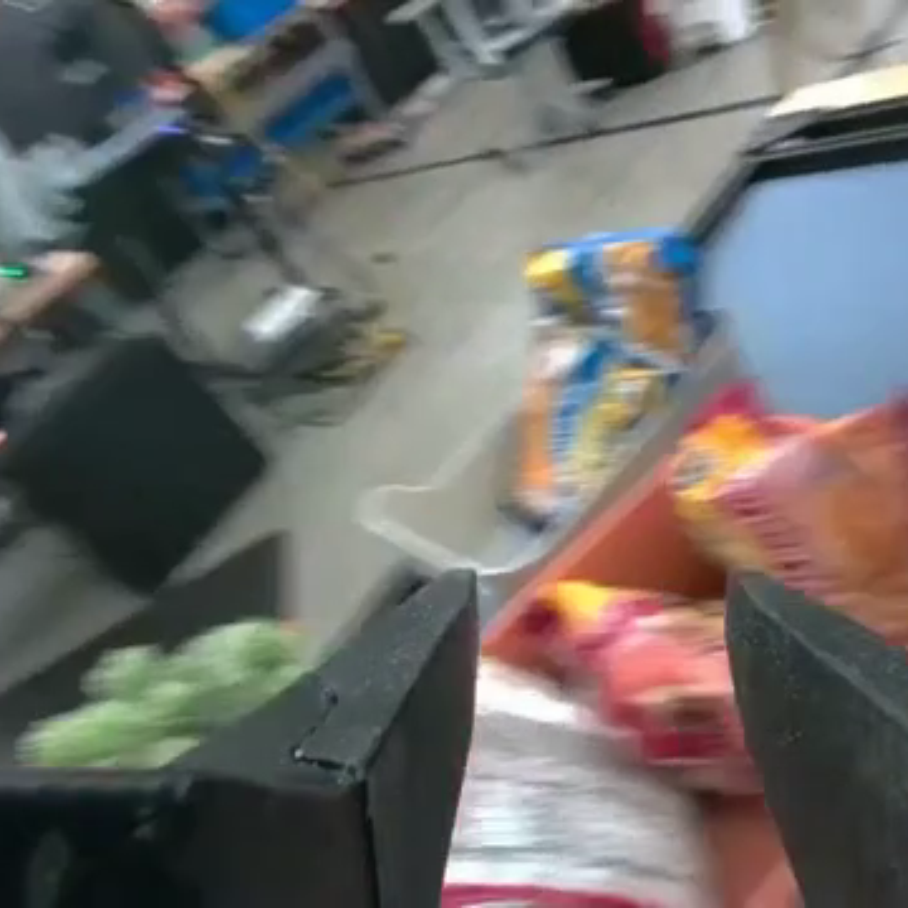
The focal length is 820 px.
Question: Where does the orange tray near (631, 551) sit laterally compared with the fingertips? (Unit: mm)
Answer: right: 33mm

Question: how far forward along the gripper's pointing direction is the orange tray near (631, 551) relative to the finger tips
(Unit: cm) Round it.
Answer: about 22cm

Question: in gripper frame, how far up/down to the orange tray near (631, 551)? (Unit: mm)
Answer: down: 103mm

